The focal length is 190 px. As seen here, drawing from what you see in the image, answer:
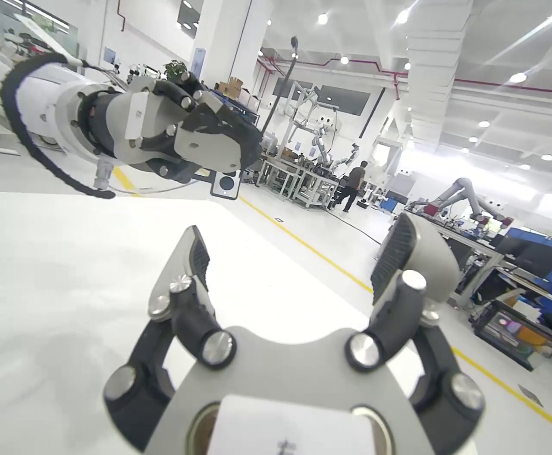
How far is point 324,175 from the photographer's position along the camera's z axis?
4500 mm

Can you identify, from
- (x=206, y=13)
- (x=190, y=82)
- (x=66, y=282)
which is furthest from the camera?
(x=206, y=13)

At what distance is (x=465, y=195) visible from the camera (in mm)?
2988

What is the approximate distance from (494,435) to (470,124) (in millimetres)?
7467

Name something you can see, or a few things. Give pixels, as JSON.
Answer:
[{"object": "black braided cable", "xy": [10, 99]}]

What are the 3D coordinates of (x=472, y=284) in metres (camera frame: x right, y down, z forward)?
(2.366, 0.947, 2.535)

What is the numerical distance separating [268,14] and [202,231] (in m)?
6.945

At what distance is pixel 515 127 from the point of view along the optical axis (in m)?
5.202

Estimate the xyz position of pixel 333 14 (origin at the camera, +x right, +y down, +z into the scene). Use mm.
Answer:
(1100, -5409, 5223)

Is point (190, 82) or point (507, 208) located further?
point (507, 208)

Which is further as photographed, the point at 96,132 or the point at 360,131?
the point at 360,131

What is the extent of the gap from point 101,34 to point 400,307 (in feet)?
26.025

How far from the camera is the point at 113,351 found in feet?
0.849

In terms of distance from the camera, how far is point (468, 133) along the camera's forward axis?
5.942 m

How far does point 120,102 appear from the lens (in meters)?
0.157

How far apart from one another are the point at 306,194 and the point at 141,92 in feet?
14.393

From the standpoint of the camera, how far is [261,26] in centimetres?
508.6

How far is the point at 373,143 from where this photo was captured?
261.71 inches
